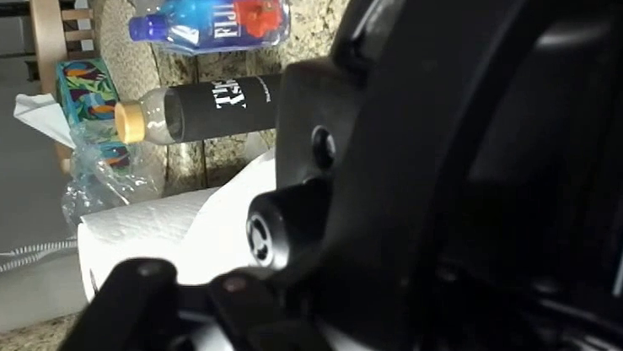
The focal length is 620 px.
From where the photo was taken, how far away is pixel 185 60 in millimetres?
849

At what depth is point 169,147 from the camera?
0.92 m

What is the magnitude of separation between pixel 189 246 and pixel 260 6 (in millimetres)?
306

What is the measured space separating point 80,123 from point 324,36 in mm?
458

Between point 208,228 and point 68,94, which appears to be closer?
point 208,228

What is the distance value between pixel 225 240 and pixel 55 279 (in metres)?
0.48

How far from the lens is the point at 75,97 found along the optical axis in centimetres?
106.2

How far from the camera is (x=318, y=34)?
0.73 meters

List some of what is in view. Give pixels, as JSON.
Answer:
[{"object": "dark lid", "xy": [465, 167]}]

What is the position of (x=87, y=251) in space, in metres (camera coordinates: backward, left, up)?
(-0.750, 0.281, -0.095)

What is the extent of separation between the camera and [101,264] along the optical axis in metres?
0.71

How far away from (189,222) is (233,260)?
0.418 ft

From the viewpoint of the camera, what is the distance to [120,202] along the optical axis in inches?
36.46

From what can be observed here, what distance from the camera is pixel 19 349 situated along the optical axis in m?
0.77

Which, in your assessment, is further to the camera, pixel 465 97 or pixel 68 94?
pixel 68 94

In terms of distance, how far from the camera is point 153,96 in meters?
0.72

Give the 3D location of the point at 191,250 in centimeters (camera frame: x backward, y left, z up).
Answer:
(-65.6, 13.0, -8.1)

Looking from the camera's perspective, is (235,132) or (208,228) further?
(235,132)
